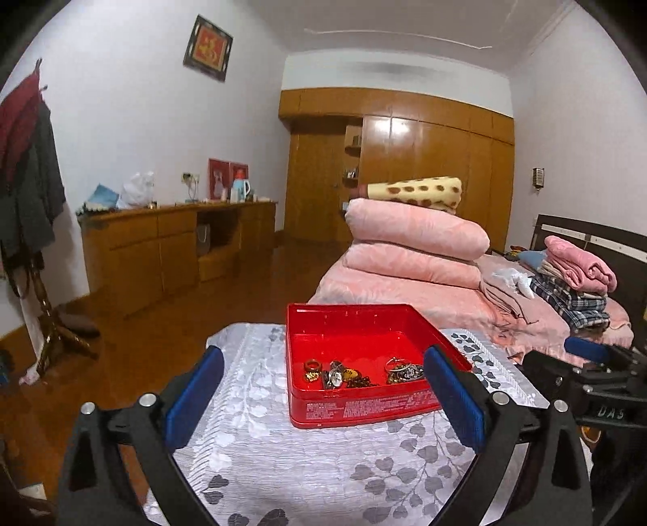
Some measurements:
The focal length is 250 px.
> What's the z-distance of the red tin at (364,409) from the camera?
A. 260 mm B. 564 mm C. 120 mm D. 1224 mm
A
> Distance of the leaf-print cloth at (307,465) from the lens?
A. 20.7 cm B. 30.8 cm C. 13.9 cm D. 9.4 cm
A
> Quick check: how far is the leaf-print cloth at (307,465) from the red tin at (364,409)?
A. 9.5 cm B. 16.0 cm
A
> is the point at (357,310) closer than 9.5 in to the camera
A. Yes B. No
B
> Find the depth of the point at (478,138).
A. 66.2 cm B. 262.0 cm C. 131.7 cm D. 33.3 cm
B
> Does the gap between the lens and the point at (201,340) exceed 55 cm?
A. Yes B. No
A
